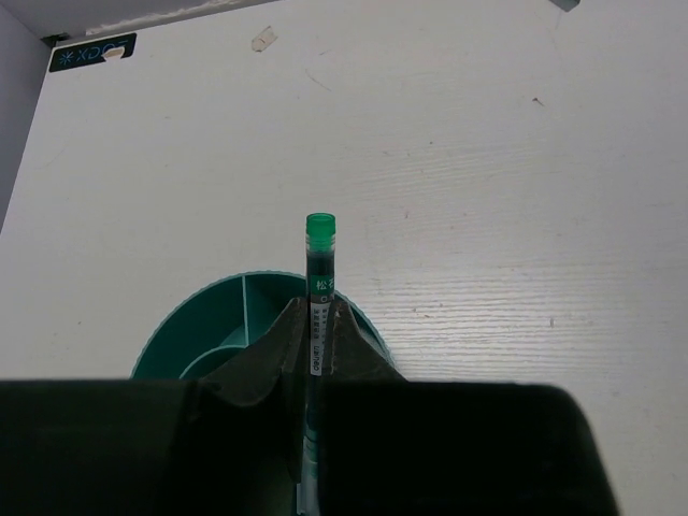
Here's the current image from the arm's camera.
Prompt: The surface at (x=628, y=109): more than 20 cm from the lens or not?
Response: yes

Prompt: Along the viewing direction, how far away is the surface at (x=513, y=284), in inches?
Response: I'd say 11.5 in.

